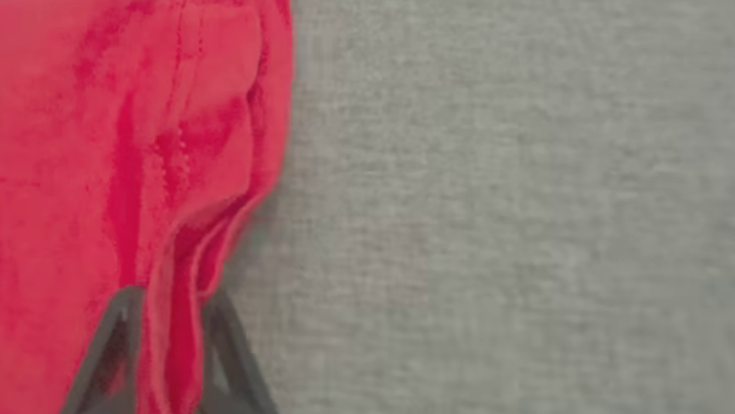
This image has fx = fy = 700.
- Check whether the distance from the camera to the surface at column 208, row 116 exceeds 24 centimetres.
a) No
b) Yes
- a
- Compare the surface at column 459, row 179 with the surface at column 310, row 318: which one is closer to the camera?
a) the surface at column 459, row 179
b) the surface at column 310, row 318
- b
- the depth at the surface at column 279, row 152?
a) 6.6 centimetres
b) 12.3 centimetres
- b
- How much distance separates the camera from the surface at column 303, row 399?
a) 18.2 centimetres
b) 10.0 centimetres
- b
